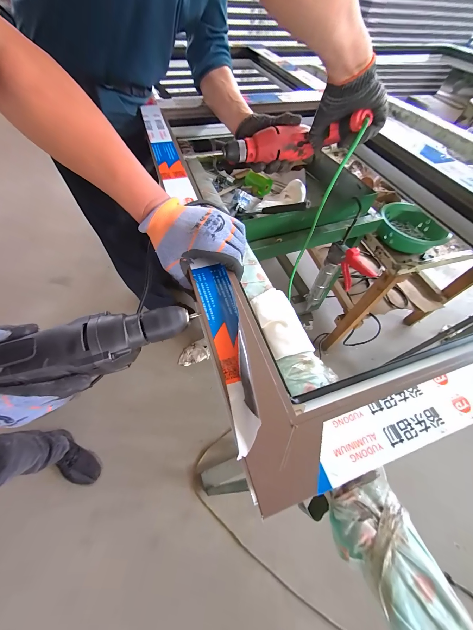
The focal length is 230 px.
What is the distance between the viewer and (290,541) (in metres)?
0.732

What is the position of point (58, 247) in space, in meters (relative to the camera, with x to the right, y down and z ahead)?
(-1.643, -0.624, 2.097)

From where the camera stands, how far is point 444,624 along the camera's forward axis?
0.182 m

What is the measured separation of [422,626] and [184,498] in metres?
0.881

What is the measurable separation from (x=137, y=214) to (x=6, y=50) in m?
0.178

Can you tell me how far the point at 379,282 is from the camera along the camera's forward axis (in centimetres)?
78.8

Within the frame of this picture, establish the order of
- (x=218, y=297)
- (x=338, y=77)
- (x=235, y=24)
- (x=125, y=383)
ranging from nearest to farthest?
(x=218, y=297) < (x=338, y=77) < (x=235, y=24) < (x=125, y=383)

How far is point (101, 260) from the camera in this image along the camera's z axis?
87.19 inches

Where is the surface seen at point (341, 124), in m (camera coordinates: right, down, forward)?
(0.202, -0.367, 0.436)

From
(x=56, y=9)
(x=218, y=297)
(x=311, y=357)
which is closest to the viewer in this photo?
(x=218, y=297)

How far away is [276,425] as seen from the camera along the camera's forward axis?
0.649 feet

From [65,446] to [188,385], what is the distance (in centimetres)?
49.5

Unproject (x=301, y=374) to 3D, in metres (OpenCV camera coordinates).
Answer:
(0.083, 0.076, 0.290)

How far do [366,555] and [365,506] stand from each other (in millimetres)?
36

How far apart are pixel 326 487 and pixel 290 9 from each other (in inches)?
19.64

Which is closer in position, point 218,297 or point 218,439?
point 218,297

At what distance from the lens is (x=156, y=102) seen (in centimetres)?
60.6

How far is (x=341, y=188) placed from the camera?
74.8 centimetres

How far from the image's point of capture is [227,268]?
0.291 metres

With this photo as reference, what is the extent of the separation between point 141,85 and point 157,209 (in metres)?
0.530

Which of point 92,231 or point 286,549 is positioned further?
point 92,231

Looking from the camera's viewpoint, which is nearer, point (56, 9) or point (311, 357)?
point (311, 357)

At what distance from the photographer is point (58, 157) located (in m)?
0.286
